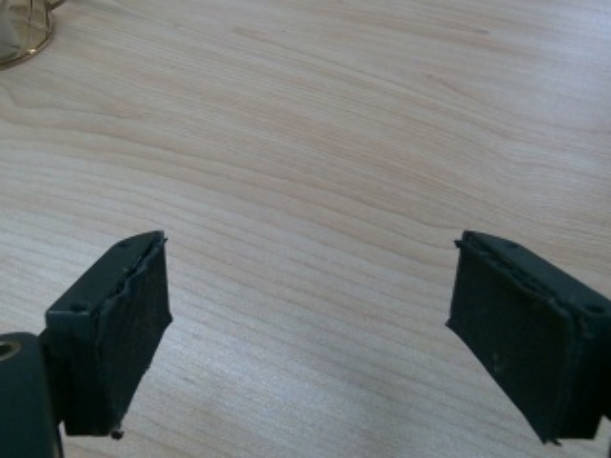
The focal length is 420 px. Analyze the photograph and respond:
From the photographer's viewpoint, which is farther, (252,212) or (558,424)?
(252,212)

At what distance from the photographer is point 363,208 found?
177mm

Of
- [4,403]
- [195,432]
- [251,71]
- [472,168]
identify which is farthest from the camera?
[251,71]

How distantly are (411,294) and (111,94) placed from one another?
0.177 m

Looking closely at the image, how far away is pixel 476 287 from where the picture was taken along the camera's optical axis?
8.8 cm

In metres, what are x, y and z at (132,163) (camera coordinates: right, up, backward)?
(-0.079, 0.030, -0.184)

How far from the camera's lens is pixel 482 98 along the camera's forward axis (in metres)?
0.222

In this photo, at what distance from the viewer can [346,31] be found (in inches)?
9.90

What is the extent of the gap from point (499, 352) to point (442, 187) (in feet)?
0.372

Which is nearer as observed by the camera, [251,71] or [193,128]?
[193,128]

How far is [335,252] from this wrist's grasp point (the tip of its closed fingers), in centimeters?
5.3

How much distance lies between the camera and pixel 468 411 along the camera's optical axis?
13.5cm

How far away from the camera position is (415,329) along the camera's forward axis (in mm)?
149

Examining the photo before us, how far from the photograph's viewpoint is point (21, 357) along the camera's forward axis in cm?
5.8

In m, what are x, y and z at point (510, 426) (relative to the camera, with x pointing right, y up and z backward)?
(0.063, -0.061, -0.133)

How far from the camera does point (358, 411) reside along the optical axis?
0.433ft

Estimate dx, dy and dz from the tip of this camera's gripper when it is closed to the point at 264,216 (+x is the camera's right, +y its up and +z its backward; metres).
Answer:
(-0.017, 0.012, -0.059)

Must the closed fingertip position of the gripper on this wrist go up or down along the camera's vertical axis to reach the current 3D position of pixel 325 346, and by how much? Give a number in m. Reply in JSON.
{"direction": "down", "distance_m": 0.034}

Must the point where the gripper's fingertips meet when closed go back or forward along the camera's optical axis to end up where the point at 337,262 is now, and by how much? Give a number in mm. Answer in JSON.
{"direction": "forward", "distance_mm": 49}

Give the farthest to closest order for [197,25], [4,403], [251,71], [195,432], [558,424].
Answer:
1. [197,25]
2. [251,71]
3. [195,432]
4. [558,424]
5. [4,403]

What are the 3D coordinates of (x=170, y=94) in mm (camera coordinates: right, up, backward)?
(-70, 70, -211)

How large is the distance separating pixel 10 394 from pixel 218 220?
121mm

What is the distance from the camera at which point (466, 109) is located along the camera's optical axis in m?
0.217

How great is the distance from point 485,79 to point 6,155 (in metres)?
0.246

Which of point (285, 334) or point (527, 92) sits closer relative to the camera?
point (285, 334)

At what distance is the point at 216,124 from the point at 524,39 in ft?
0.629

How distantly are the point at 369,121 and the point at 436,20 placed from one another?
0.107 m
